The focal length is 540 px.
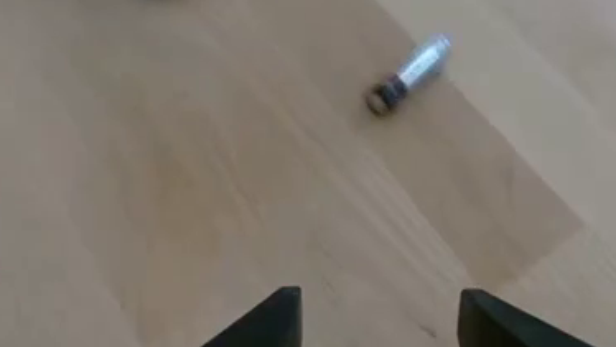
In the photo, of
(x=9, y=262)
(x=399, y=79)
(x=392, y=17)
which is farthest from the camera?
(x=392, y=17)

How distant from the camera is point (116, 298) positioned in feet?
0.49

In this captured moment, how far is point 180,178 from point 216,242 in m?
0.03

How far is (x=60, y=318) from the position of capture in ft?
0.47

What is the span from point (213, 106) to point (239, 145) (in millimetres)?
19

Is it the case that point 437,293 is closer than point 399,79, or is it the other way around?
point 437,293

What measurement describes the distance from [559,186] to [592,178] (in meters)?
0.01

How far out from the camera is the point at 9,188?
164 millimetres

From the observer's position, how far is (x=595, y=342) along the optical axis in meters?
0.15

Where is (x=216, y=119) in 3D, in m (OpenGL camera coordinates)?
(-0.031, 0.018, -0.187)

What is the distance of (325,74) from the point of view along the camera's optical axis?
0.20 metres

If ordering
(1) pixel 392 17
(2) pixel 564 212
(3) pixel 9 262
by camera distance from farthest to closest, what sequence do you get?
(1) pixel 392 17, (2) pixel 564 212, (3) pixel 9 262

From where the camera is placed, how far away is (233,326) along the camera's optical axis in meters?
0.08

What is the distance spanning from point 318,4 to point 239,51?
0.143 feet

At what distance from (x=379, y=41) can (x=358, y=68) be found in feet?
0.06

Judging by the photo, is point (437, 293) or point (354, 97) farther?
point (354, 97)

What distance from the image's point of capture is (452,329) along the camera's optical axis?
0.503ft

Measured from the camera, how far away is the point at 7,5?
205mm

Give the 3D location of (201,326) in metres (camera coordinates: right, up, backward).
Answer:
(-0.029, -0.042, -0.146)

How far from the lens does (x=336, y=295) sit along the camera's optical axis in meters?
0.16

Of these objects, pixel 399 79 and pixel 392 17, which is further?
pixel 392 17

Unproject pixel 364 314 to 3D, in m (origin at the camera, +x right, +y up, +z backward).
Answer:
(0.017, -0.041, -0.153)

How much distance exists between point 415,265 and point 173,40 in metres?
0.12
